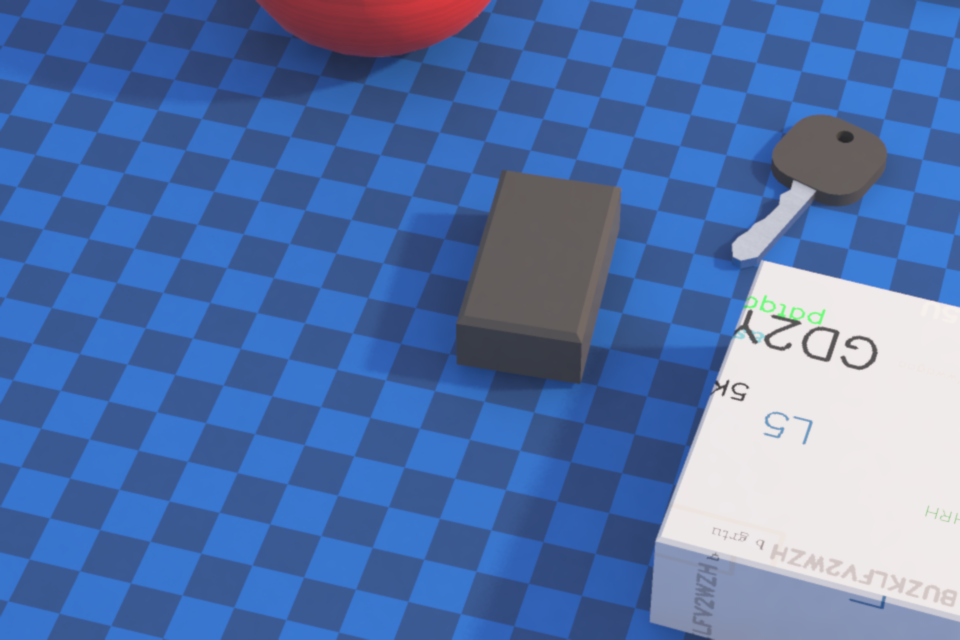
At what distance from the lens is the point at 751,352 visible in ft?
1.768

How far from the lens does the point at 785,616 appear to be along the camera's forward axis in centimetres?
51.1

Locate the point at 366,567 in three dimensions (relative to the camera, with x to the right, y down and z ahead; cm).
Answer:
(-2.2, 4.8, 53.7)

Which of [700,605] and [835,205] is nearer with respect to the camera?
[700,605]

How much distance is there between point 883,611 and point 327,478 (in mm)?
118

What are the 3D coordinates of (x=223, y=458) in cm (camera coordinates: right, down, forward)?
(-5.2, 2.8, 55.6)

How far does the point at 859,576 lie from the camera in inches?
19.75

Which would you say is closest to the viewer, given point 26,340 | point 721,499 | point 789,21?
point 721,499

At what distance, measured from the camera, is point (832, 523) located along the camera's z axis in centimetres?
51.0

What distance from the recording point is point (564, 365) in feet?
1.850

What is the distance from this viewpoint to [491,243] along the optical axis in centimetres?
57.5

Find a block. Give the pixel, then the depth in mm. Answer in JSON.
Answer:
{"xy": [539, 277], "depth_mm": 568}

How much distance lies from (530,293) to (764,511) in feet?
0.262

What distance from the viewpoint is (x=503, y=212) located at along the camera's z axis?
1.907 feet

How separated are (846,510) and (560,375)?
7.9 cm

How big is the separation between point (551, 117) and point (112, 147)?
0.326 feet

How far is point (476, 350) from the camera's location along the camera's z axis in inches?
22.29

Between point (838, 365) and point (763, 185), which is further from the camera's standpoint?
point (763, 185)
